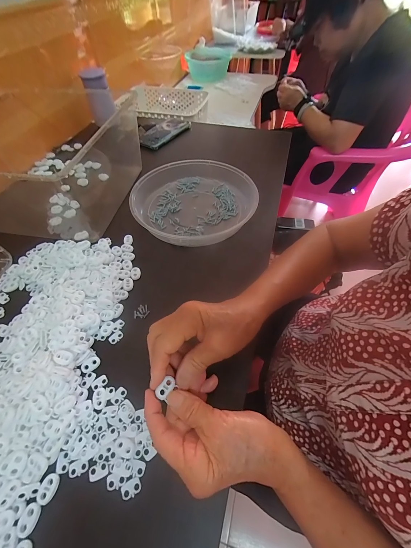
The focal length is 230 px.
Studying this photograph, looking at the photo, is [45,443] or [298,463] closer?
[298,463]

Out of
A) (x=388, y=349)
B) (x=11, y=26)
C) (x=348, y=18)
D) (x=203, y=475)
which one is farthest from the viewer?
(x=348, y=18)

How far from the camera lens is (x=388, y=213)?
0.812ft

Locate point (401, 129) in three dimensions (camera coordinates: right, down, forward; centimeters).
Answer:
(79.5, -58.8, 95.6)

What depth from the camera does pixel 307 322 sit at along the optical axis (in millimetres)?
385

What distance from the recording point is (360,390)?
225 millimetres

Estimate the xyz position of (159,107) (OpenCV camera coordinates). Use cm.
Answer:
(-18.8, -67.2, 93.9)

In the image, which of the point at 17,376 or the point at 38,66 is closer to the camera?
the point at 17,376

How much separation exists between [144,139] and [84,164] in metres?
0.174

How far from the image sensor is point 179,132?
660 millimetres

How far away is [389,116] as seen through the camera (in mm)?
1064

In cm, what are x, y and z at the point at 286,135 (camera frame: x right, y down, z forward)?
(23.2, -39.7, 66.9)

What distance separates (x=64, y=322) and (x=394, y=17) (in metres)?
1.212

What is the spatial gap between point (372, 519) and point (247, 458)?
14.4 cm

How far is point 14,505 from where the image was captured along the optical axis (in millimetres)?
212

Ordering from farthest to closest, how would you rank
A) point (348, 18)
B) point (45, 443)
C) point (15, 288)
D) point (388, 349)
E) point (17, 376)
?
1. point (348, 18)
2. point (15, 288)
3. point (17, 376)
4. point (45, 443)
5. point (388, 349)

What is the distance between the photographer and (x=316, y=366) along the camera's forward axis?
1.005ft

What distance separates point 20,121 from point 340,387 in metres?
0.808

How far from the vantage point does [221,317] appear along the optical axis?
0.223m

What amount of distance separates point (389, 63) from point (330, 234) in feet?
3.311

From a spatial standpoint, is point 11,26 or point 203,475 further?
point 11,26

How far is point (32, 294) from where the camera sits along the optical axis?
357mm

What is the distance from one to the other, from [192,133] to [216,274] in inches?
21.19
